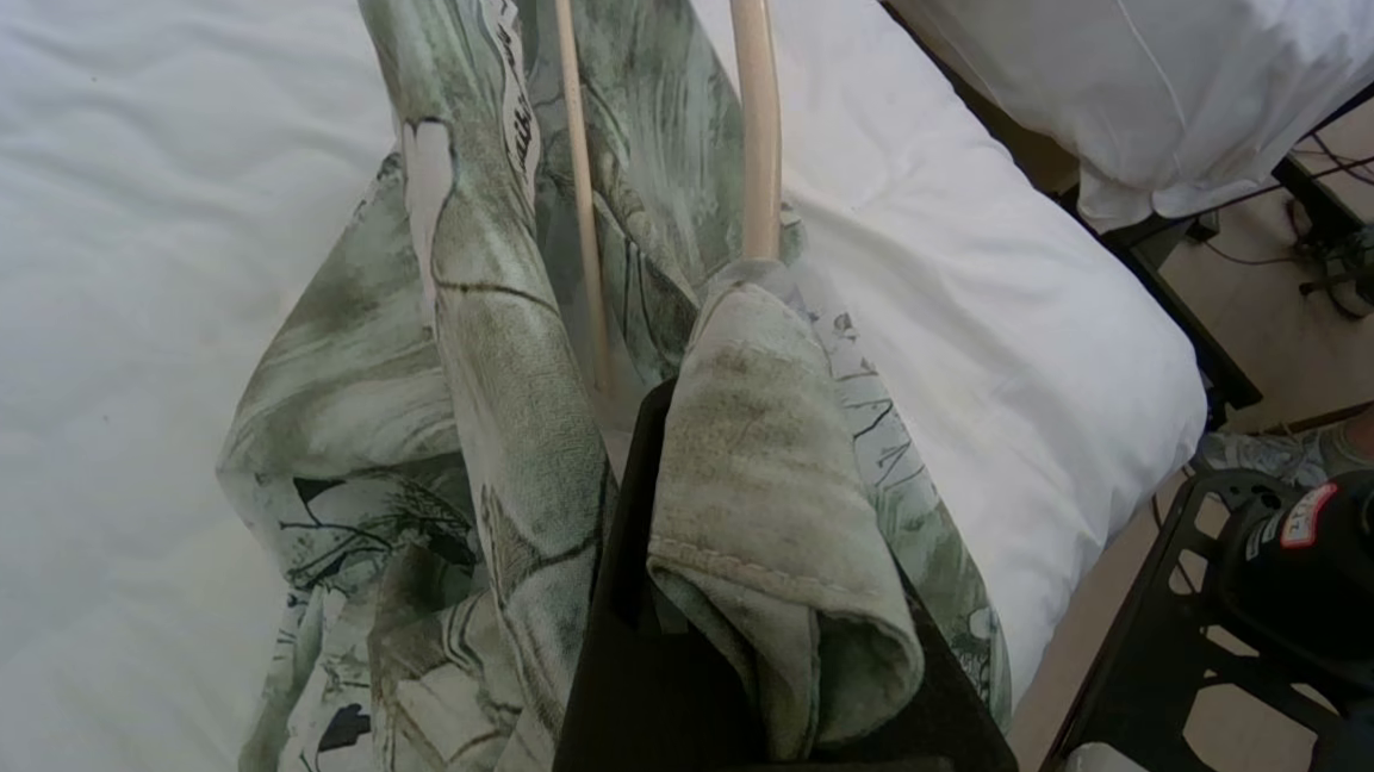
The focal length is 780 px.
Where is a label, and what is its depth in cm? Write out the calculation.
Pixel: (1299, 534)
Edge pixels: (1292, 549), (1318, 487)
Span in the image = sqrt((1318 - 1292)^2 + (549 - 487)^2) = 67 px
Actual span: about 3.6 cm
Depth = focal length * actual span / span in the image = 780 * 3.6 / 67 = 41.9 cm
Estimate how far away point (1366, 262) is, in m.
1.540
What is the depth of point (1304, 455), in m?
1.252
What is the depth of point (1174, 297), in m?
1.315
